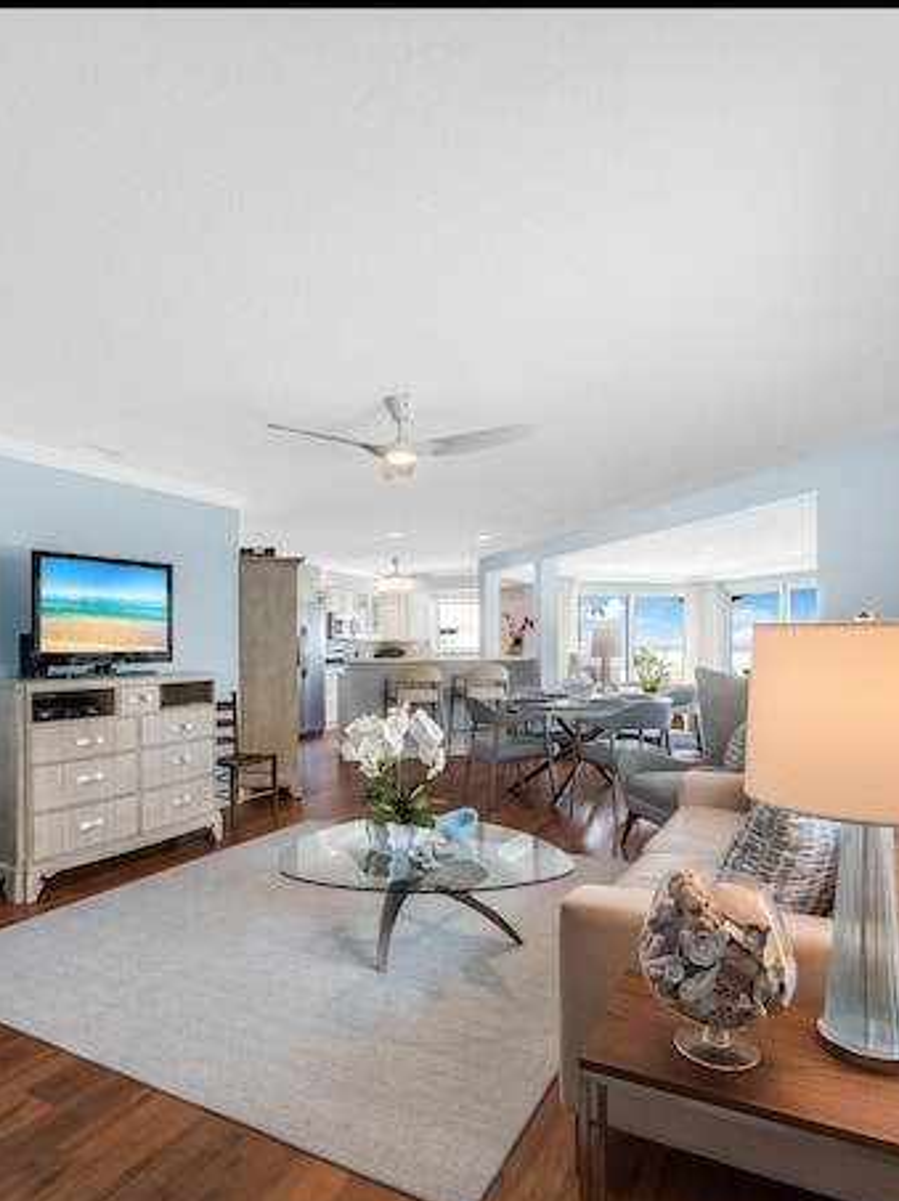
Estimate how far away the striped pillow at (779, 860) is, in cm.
193.0
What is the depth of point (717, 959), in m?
1.28
